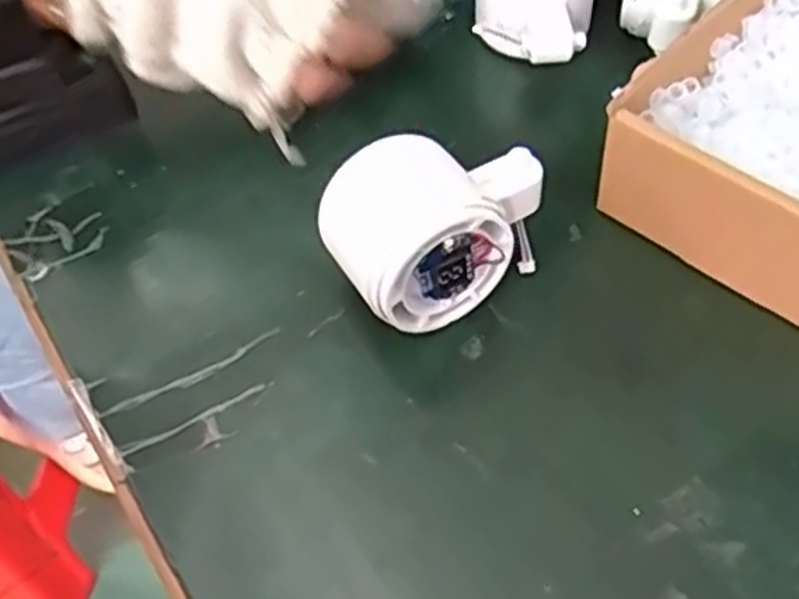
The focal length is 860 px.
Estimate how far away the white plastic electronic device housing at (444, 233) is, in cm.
32.4
